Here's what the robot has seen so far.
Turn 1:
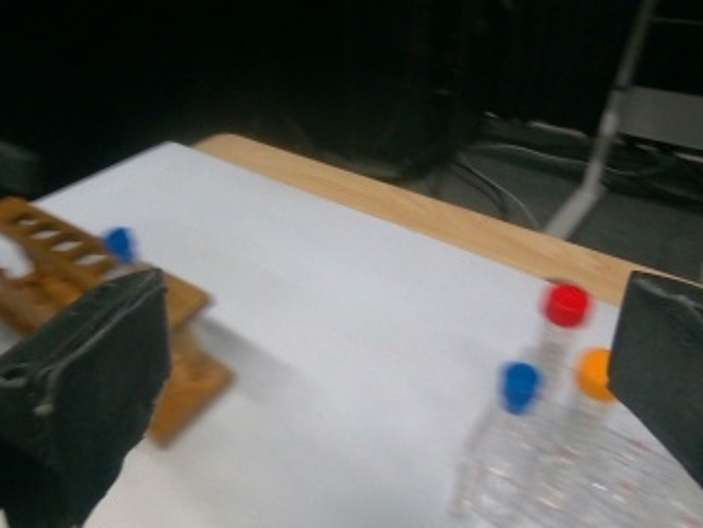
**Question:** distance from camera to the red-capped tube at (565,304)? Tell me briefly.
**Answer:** Around 0.7 ft.

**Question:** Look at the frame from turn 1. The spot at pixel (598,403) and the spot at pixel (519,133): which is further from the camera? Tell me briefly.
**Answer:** I think the spot at pixel (519,133).

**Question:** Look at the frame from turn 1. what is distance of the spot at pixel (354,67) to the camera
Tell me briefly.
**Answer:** I'd estimate 5.1 ft.

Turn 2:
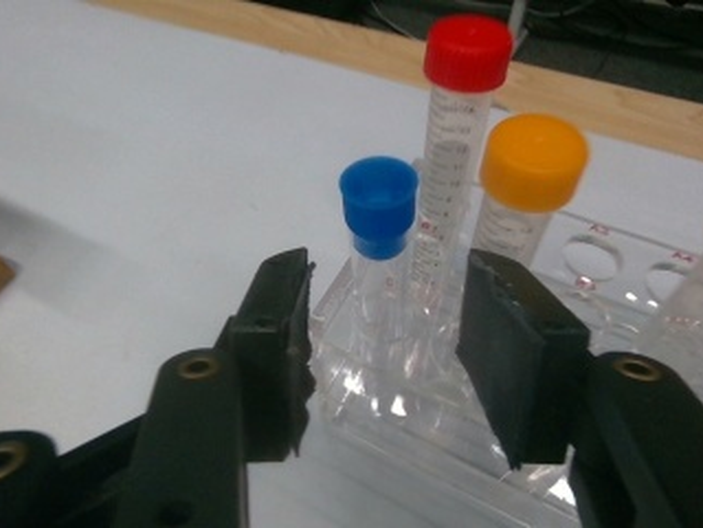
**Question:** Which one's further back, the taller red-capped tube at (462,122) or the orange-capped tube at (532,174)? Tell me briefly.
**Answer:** Probably the taller red-capped tube.

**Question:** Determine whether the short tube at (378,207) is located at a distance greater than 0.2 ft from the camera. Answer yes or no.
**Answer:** Yes

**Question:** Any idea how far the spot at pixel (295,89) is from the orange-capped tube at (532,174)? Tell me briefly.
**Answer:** Roughly 0.9 ft.

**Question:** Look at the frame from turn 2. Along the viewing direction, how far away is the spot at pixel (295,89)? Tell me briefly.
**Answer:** It's roughly 1.1 ft from the lens.

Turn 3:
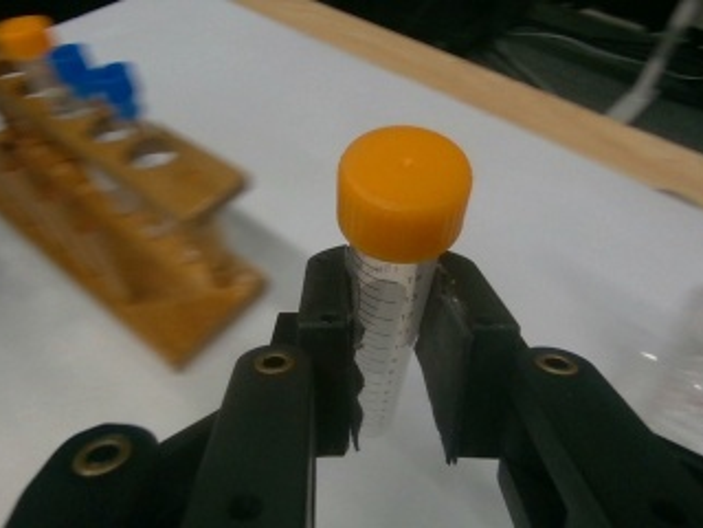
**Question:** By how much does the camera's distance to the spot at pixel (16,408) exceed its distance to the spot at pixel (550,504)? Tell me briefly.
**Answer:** Depth difference is 0.5 ft.

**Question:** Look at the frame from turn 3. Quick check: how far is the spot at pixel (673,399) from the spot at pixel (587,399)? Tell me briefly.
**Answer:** Around 0.6 ft.

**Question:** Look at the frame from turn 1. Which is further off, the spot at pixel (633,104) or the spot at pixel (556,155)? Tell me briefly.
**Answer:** The spot at pixel (556,155) is more distant.

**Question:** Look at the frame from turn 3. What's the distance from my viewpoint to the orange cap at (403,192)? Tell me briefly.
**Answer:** Looks like 0.2 ft.

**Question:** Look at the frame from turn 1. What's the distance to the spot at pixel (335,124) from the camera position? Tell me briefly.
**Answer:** 5.5 ft, roughly.

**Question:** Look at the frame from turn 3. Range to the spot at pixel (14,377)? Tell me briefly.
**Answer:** Approximately 0.8 ft.

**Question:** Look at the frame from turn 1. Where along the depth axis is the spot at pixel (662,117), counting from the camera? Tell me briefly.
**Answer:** Somewhere near 4.8 ft.

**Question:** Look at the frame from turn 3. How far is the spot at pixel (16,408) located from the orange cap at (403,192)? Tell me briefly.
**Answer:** Approximately 0.8 ft.

